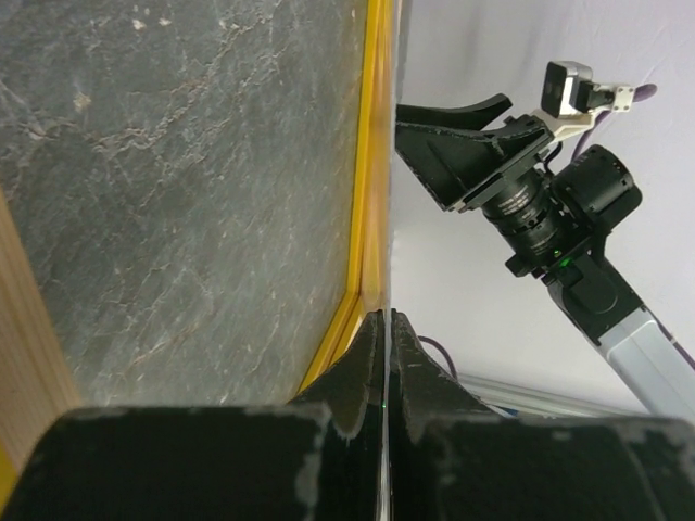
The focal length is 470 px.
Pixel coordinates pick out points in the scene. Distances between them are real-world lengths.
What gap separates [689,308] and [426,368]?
0.733m

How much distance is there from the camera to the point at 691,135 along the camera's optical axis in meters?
0.518

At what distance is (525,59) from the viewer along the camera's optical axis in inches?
20.57

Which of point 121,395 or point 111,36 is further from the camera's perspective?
point 121,395

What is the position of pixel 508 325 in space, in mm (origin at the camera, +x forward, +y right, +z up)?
(754, 267, -107)

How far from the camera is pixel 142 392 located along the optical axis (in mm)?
154

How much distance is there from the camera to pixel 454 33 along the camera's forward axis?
0.525 metres

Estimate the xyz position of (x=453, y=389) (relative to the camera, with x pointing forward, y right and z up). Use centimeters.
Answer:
(8.4, 1.9, -2.3)

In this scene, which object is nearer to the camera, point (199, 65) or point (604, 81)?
point (199, 65)

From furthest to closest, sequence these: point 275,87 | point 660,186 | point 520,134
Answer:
point 660,186
point 520,134
point 275,87

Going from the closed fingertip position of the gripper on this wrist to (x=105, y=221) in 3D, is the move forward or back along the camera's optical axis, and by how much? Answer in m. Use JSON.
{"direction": "back", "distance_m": 0.026}

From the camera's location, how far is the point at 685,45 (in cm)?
47.0

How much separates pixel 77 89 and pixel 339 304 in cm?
32.8

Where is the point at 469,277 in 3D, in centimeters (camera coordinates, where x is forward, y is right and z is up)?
(72.4, 19.3, -2.7)

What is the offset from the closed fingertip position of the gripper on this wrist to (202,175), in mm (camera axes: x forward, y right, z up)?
(13, -60, 47)

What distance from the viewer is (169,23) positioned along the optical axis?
13.0cm

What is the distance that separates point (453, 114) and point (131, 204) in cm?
33.2

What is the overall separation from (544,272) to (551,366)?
0.417m

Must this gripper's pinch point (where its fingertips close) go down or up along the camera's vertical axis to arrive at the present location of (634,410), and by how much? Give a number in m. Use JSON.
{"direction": "down", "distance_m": 0.250}

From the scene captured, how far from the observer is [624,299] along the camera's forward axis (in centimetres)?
40.5

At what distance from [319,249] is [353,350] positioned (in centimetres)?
22.1

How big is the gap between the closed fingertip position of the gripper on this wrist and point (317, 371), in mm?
230

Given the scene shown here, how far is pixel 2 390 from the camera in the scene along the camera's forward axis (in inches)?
3.86

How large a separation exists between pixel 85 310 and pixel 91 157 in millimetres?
37

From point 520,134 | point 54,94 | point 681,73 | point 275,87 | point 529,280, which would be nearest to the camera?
point 54,94

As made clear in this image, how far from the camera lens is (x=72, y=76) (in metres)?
0.104

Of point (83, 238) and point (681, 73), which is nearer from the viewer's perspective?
point (83, 238)
